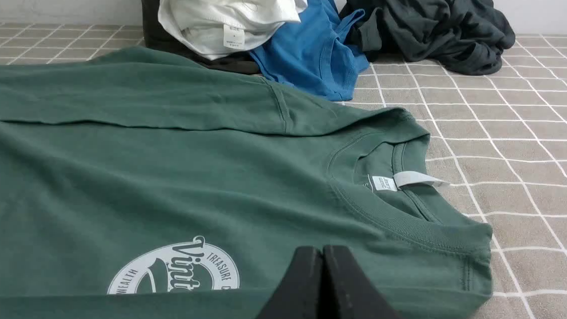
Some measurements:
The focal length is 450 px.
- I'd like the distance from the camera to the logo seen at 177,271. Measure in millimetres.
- 317mm.
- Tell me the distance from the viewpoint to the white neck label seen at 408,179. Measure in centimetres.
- 40cm.
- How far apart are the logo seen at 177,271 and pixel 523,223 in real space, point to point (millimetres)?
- 264mm.
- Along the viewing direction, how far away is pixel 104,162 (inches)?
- 17in.
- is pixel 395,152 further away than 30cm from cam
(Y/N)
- Y.
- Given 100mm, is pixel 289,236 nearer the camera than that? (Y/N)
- N.
